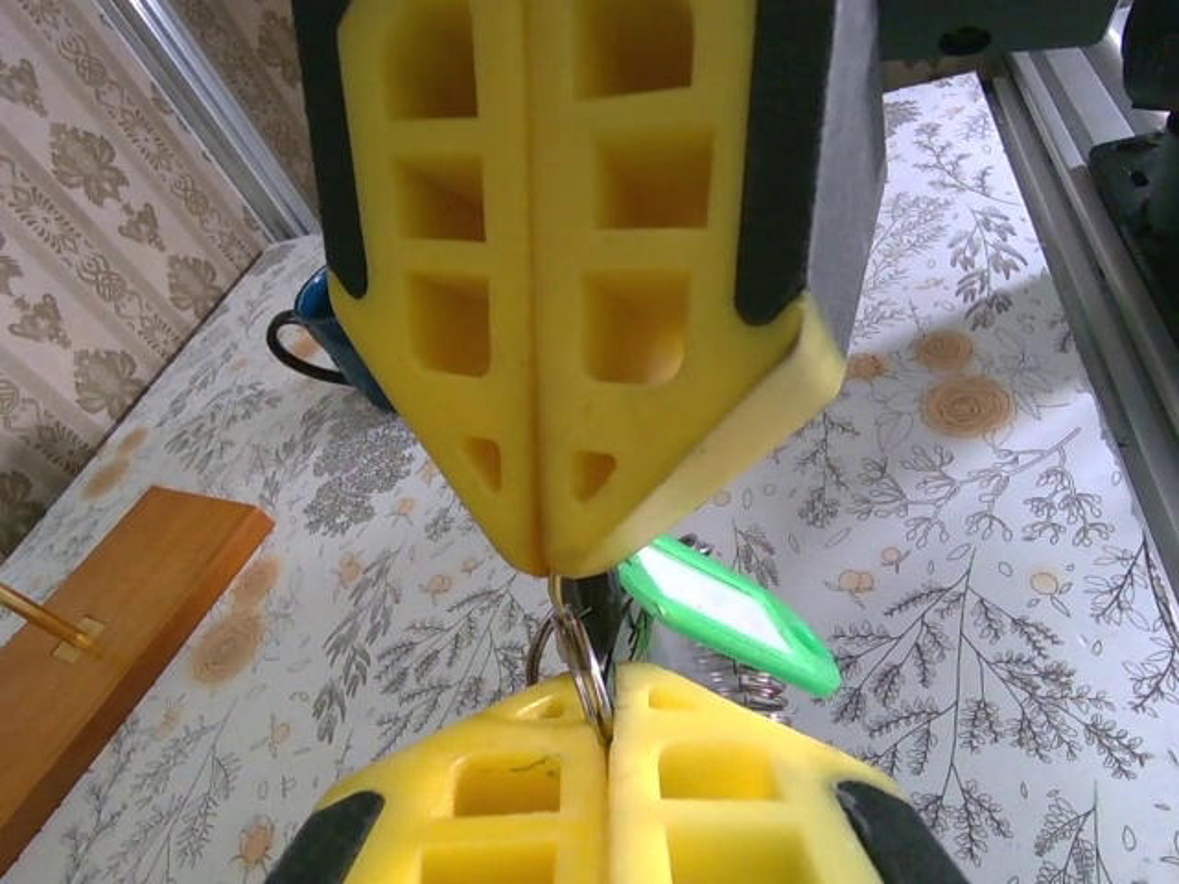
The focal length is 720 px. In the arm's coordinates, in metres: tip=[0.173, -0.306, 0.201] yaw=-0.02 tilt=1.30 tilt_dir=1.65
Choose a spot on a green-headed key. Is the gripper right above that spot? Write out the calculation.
Green-headed key: at (728, 619)
Where the gripper would land: (609, 705)
Error right in the picture ~ 0.017 m
Error up in the picture ~ 0.012 m
Picture right, in the arm's axes = (cos(yaw), sin(yaw)) = (cos(-0.02), sin(-0.02)) = (1.000, -0.020)
Picture up, in the arm's axes = (-sin(yaw), cos(yaw)) = (0.020, 1.000)
Move = error right * picture right + error up * picture up = 0.017 * (1.000, -0.020) + 0.012 * (0.020, 1.000) = (0.017, 0.012) m
New position = tip + move = (0.173, -0.306) + (0.017, 0.012) = (0.190, -0.294) m
Distance to move = sqrt(0.017**2 + 0.012**2) = 0.021 m
Lined up (within 0.02 m)? 0.021 >= 0.02, so no
